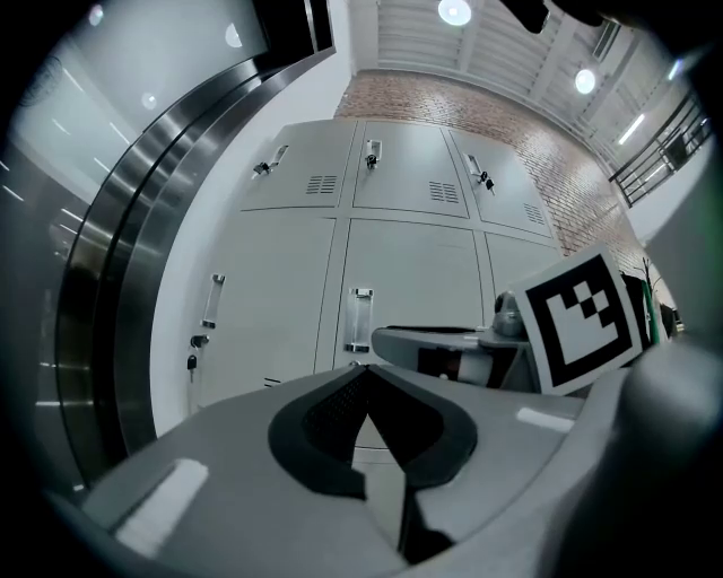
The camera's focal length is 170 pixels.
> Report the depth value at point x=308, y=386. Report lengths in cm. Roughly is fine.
~8 cm
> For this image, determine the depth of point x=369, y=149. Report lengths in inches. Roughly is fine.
~16 in
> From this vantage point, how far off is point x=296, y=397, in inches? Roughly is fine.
~3 in
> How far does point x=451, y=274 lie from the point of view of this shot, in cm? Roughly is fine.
~29 cm
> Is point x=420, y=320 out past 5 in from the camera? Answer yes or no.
yes
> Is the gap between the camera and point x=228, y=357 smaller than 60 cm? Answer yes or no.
yes
